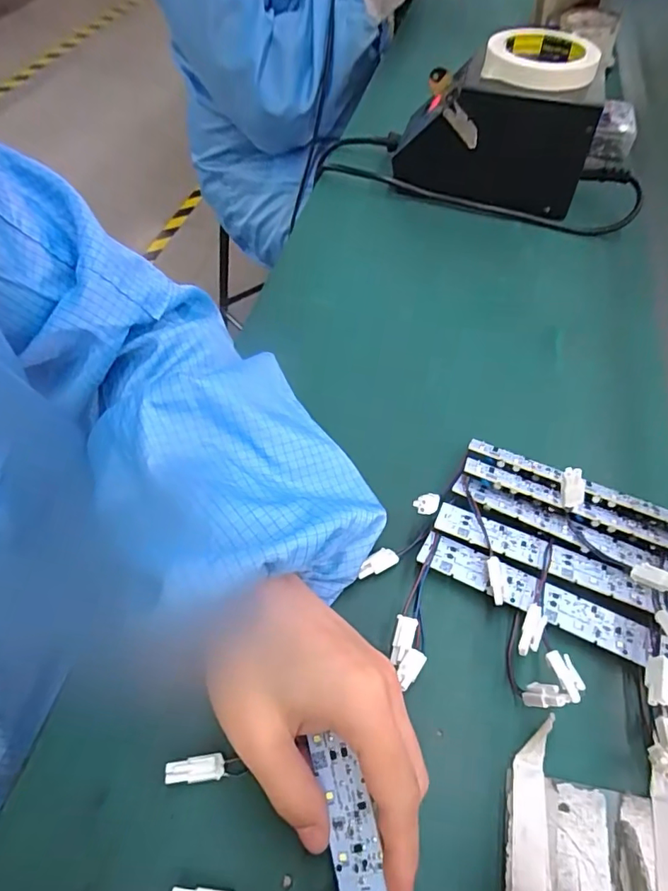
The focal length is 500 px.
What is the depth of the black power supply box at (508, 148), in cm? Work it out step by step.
Edge pixels: (413, 115), (588, 156)
Actual size ≈ 18.1 cm
Size in pixels = sqrt((588 - 413)^2 + (156 - 115)^2) = 180 px
Distance from the camera = focal length * actual size / size in pixels = 500 * 18.1 / 180 = 50.3 cm
